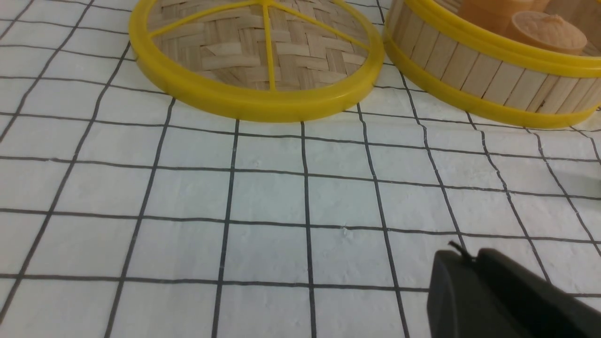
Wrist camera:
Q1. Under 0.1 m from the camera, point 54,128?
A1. No

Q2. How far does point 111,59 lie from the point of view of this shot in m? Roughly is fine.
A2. 0.33 m

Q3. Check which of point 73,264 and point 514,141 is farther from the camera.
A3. Point 514,141

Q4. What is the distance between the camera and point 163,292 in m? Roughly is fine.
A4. 0.21 m

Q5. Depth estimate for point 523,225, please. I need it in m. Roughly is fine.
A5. 0.28 m

